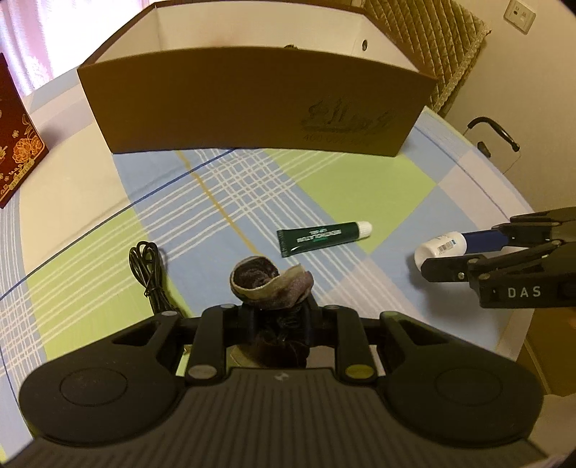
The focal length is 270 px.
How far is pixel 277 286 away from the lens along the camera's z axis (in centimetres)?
11.6

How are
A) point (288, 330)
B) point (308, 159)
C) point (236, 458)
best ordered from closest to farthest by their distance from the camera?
point (236, 458), point (288, 330), point (308, 159)

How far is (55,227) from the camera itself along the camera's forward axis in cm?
20.5

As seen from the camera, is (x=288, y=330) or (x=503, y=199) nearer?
(x=288, y=330)

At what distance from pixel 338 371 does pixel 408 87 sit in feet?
0.815

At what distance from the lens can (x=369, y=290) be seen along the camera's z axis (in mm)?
213

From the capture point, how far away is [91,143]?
0.262 metres

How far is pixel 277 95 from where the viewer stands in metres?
0.219

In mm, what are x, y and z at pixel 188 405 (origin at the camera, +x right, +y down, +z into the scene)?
(-20, 38, 47)

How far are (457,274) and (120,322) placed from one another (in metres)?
0.254

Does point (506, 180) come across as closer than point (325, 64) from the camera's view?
No

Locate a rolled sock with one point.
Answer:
(270, 281)

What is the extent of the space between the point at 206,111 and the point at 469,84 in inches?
32.87

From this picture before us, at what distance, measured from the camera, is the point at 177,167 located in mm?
256

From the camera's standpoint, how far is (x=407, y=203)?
0.870 ft

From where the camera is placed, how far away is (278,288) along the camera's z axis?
0.116 metres

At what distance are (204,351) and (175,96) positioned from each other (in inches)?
8.65

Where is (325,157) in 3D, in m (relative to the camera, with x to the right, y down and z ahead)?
(0.048, -0.079, 0.283)
